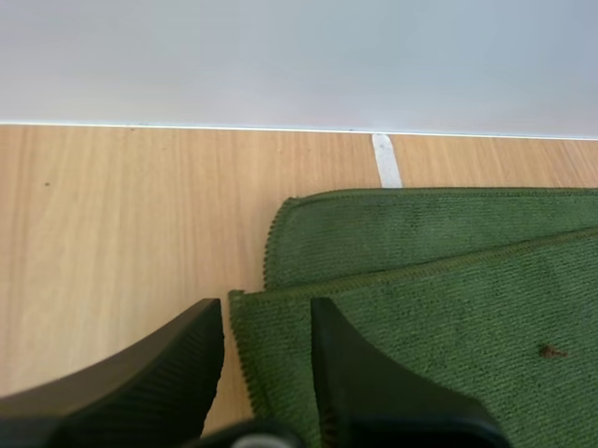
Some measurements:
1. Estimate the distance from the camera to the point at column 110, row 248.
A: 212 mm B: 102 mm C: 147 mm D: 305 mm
C: 147 mm
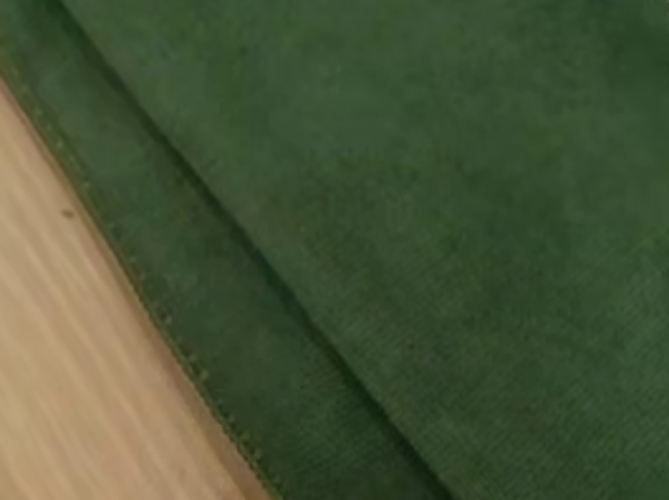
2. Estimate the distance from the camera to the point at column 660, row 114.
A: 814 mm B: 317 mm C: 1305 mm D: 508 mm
B: 317 mm
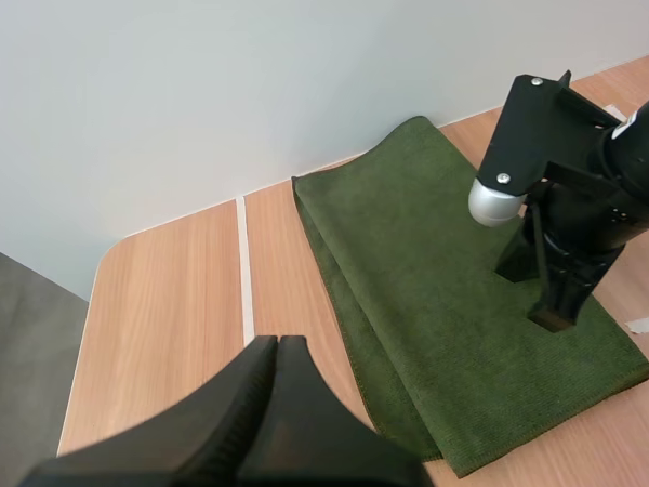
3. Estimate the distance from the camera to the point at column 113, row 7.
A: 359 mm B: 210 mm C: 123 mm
A: 359 mm
